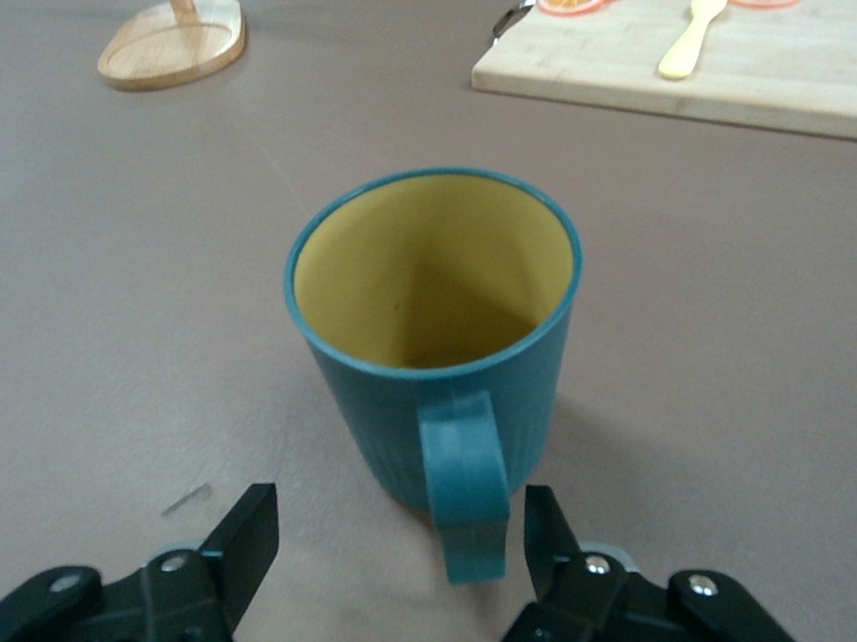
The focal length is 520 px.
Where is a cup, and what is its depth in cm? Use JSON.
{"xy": [433, 280], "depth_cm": 20.5}
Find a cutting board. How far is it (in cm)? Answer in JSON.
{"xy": [778, 67], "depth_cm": 35.5}
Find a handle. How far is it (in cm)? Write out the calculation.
Pixel: (462, 454)
Edges: (427, 493), (507, 482)
Size in the image = √((507 − 427)² + (493 − 482)²) = 81 px
True size ≈ 1.8 cm
Distance from the camera = focal length × true size / size in the image = 520 × 1.8 / 81 = 11.6 cm
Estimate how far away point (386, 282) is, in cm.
19.8
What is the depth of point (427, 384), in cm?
11.9
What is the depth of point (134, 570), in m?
0.189
